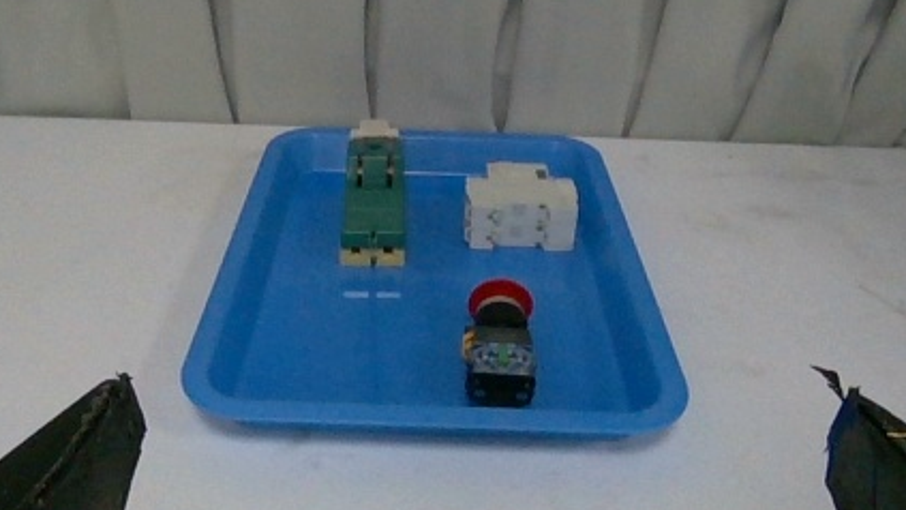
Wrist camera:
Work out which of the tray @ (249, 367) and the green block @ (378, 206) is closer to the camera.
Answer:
The tray.
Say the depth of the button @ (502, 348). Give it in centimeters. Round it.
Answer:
Approximately 46 centimeters.
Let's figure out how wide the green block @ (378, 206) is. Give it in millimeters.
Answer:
Approximately 43 millimeters.
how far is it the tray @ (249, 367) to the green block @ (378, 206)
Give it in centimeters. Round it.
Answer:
Approximately 15 centimeters.
